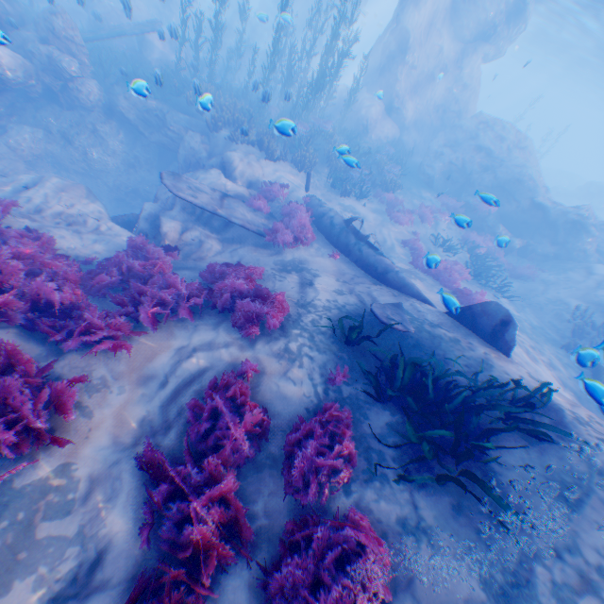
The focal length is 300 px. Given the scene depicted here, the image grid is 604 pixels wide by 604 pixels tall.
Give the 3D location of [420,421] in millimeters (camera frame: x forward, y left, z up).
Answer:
(4938, -1936, -1952)

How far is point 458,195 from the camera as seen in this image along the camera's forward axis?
2023 centimetres

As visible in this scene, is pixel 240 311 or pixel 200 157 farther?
pixel 200 157

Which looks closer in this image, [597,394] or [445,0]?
[597,394]

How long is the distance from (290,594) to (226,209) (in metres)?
9.47

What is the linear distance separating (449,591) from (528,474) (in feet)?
6.18

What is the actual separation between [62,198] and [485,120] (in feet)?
84.1

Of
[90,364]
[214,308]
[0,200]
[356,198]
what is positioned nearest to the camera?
[90,364]

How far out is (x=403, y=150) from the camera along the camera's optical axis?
21719mm

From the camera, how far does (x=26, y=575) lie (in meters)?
2.76

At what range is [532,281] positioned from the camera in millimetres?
16250

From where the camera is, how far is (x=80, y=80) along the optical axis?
44.5 ft

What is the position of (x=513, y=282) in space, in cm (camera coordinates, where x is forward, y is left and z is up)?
(1617, -1135, 104)

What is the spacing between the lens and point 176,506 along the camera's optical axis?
10.8 ft

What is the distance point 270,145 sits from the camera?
1488 centimetres

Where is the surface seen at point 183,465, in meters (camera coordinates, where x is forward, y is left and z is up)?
(3.76, 1.47, -2.04)

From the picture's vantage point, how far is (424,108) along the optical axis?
2253cm

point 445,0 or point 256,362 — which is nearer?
point 256,362

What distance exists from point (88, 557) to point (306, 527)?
2.26m

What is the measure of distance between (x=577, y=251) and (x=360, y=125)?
15.4m

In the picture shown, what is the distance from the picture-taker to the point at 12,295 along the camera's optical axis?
4578 mm

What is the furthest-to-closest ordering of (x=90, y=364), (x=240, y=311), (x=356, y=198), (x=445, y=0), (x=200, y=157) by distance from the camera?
(x=445, y=0) → (x=356, y=198) → (x=200, y=157) → (x=240, y=311) → (x=90, y=364)

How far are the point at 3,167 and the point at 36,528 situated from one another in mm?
15397
